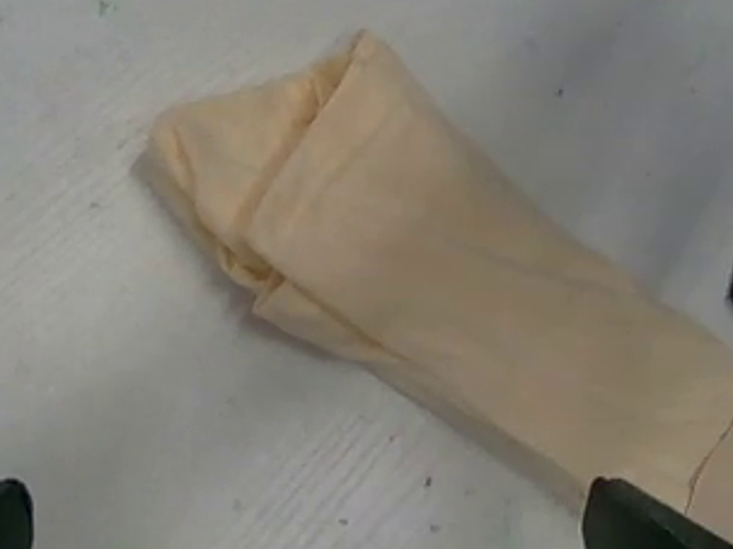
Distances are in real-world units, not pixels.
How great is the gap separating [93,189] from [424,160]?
11.0 cm

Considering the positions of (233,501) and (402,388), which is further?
(402,388)

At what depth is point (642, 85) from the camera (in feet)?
1.27

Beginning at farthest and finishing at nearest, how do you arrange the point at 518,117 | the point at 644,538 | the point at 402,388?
the point at 518,117 → the point at 402,388 → the point at 644,538

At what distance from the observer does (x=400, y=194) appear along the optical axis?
1.042 ft

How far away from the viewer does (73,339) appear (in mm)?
283

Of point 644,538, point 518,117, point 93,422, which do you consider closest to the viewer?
point 644,538

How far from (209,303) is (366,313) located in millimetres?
50

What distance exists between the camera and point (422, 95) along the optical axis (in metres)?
0.34

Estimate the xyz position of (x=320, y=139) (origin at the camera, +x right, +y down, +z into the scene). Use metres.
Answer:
(-0.015, -0.044, 0.314)

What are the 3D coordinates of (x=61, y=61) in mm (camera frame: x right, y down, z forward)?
(-95, -66, 299)

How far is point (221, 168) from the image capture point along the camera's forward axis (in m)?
0.30

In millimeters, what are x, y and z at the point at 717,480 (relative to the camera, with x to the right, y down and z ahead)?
(125, 73, 332)

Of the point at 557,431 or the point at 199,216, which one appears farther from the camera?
the point at 557,431

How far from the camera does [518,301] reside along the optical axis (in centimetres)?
32.3

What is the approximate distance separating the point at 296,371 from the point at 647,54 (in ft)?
0.66

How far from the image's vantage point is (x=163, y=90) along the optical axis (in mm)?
310

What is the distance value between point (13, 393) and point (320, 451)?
97 millimetres

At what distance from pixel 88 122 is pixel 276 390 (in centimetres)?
10.3

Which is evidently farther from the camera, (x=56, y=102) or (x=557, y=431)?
(x=557, y=431)

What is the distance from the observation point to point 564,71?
0.37 meters

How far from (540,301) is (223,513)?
129 mm

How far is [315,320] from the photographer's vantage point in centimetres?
30.1
